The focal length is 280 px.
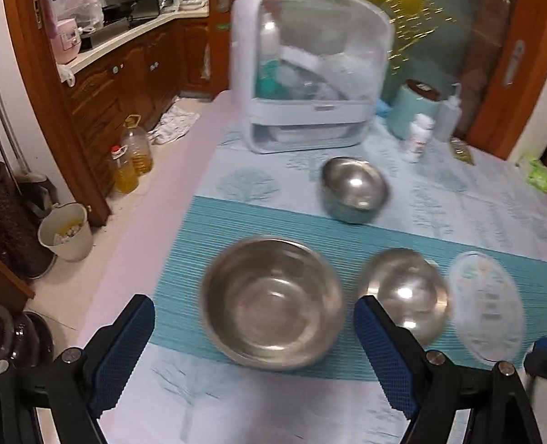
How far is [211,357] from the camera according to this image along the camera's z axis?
0.273 meters

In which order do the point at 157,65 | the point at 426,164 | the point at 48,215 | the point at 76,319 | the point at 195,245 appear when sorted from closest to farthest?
the point at 195,245 < the point at 426,164 < the point at 76,319 < the point at 48,215 < the point at 157,65

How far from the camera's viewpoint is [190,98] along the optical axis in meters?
2.155

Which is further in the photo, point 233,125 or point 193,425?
point 233,125

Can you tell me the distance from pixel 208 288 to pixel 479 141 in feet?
2.854

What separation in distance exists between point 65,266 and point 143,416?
121.6 cm

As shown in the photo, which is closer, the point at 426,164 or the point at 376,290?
the point at 376,290

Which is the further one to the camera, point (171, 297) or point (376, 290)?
point (171, 297)

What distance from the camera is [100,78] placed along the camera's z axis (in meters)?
1.029

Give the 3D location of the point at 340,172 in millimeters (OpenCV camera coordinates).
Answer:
(104, -76, 419)

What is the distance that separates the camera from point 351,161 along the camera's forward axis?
42.4 centimetres

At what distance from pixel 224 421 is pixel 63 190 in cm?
127.3

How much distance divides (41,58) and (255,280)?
101.2 cm

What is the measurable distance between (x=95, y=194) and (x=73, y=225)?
21.7 centimetres

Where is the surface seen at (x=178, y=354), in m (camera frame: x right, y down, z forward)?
(-0.101, 0.146, 0.270)

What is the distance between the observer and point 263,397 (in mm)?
252

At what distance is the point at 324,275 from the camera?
12.06 inches

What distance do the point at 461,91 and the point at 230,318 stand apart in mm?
815

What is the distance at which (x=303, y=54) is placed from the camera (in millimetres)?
379

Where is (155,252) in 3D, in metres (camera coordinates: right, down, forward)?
(-0.157, 0.041, 0.348)

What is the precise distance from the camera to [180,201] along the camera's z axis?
0.410m

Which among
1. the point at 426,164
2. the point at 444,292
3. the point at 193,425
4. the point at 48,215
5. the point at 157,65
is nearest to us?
the point at 193,425

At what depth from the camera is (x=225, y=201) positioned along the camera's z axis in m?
0.417
